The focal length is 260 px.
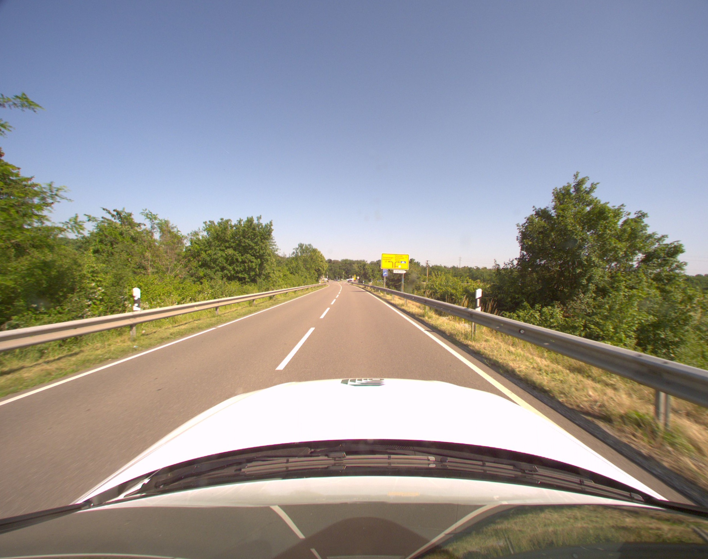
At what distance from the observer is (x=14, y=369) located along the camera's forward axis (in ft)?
16.7

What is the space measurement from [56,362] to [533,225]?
14.8 metres

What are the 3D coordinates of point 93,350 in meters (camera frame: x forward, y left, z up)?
(5.60, 5.63, -1.52)

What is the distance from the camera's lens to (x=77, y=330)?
5.12 metres

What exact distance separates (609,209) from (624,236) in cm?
117

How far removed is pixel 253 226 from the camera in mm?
22844

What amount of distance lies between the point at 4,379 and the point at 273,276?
25264 millimetres

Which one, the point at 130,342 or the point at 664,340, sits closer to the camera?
the point at 130,342

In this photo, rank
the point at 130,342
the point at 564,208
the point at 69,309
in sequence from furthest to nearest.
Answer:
1. the point at 564,208
2. the point at 69,309
3. the point at 130,342

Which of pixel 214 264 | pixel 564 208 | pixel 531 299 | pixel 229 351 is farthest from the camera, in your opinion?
pixel 214 264

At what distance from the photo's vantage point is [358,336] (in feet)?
22.7

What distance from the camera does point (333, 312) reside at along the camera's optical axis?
12.1 meters

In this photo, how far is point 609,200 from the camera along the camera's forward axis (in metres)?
9.38

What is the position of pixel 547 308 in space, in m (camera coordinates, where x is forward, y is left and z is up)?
(11.33, -8.05, -1.27)

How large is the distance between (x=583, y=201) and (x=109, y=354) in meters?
15.7

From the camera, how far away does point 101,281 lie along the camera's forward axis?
864 cm

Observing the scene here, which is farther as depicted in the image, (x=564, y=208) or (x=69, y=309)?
(x=564, y=208)

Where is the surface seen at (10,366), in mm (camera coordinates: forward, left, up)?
(5356, 7040, -1772)

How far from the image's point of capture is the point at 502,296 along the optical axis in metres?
12.2

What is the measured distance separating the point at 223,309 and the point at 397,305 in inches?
375

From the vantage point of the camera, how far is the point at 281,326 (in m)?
8.76

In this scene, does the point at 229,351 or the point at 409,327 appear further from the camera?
the point at 409,327

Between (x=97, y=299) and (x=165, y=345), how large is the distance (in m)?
3.79
